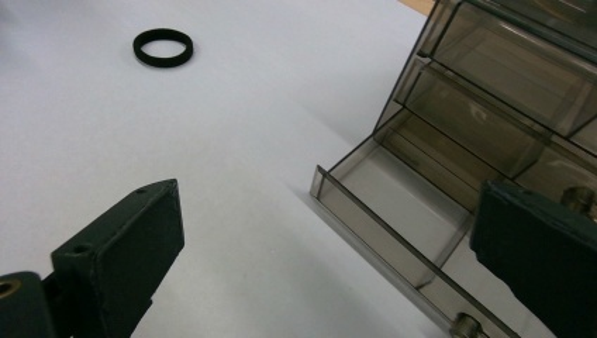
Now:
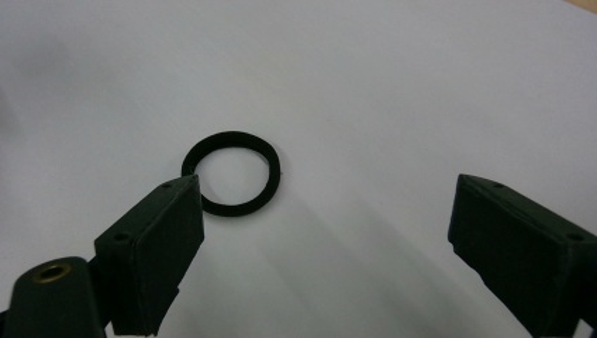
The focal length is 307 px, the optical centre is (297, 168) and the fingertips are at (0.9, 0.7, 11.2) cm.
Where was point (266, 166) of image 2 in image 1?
[184, 46]
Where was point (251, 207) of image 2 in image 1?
[172, 62]
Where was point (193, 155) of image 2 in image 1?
[140, 41]
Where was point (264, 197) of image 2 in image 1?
[181, 59]
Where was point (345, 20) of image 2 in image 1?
out of view
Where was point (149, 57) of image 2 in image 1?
out of view
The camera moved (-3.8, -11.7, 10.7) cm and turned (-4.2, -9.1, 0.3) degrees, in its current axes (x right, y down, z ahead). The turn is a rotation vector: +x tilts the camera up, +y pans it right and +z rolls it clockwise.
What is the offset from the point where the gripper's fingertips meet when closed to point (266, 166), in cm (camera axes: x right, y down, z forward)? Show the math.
Same point in image 1: (184, 46)
Lens distortion: small
With the camera's turn undone = (184, 46) rotated by (4.2, 9.1, -0.3) degrees = (233, 26)
Parallax in y = 26 − 166 = -140 px
Pixels from centre = 26 − 168 = -142 px
Depth = (focal length × move down − pixels from centre × move ahead) ÷ parallax = (307 × (-11.7) − (-142) × 10.7) ÷ (-140) = (-3591.9 − (-1519.4)) ÷ (-140) = -2072.5 ÷ (-140) = 14.8 cm
Right of the camera = (x − centre x) × depth ÷ focal length = (266 − 297) × 14.8 ÷ 307 = -1.5 cm
Down from the camera = (y − centre y) × depth ÷ focal length = (166 − 168) × 14.8 ÷ 307 = -0.1 cm
Offset = (right, down, depth) − fingertips = (-1.5, -0.1, 14.8) − (0.9, 0.7, 11.2) = (-2.4, -0.8, 3.6) cm
Between the fingers? no
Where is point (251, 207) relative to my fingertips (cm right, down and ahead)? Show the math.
Same point in image 1: (172, 62)
Lens distortion: small
With the camera's turn undone = (172, 62) rotated by (4.2, 9.1, -0.3) degrees = (223, 43)
Parallax in y = 43 − 207 = -164 px
Pixels from centre = 43 − 168 = -125 px
Depth = (focal length × move down − pixels from centre × move ahead) ÷ parallax = (307 × (-11.7) − (-125) × 10.7) ÷ (-164) = (-3591.9 − (-1337.5)) ÷ (-164) = -2254.4 ÷ (-164) = 13.7 cm
Right of the camera = (x − centre x) × depth ÷ focal length = (251 − 297) × 13.7 ÷ 307 = -2.1 cm
Down from the camera = (y − centre y) × depth ÷ focal length = (207 − 168) × 13.7 ÷ 307 = 1.7 cm
Offset = (right, down, depth) − fingertips = (-2.1, 1.7, 13.7) − (0.9, 0.7, 11.2) = (-3.0, 1.0, 2.5) cm
Between the fingers? no
